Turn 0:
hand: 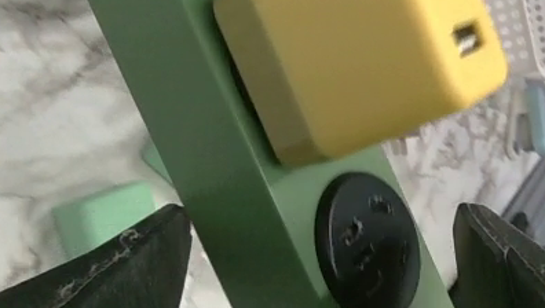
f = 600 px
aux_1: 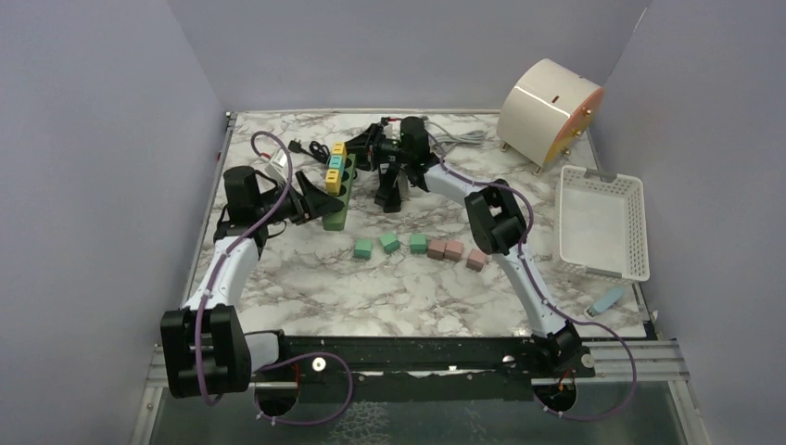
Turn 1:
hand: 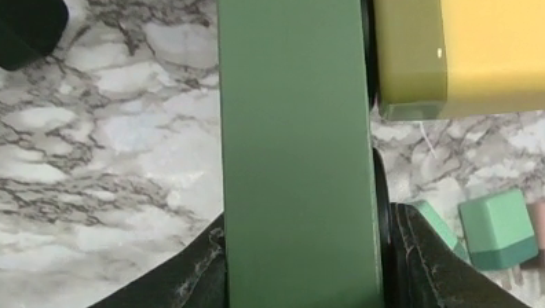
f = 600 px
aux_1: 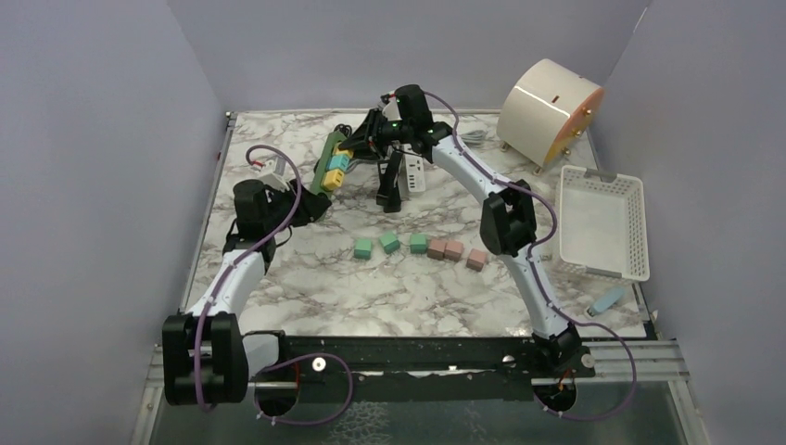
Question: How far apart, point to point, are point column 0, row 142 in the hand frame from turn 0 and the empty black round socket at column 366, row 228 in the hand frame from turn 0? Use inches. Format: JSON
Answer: {"value_in": 8.2}

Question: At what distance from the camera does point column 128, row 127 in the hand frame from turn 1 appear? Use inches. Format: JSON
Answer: {"value_in": 10.9}

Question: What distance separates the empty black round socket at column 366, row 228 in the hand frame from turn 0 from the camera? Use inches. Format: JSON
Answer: {"value_in": 5.3}

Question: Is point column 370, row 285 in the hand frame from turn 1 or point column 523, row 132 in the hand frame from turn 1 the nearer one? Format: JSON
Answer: {"value": "point column 370, row 285 in the hand frame from turn 1"}

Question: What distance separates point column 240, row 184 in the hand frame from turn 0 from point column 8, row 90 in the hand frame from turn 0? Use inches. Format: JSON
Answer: {"value_in": 8.0}

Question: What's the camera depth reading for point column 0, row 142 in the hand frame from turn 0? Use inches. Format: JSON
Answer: {"value_in": 11.2}

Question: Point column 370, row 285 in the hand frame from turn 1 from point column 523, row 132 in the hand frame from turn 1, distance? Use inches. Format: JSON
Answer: {"value_in": 14.5}

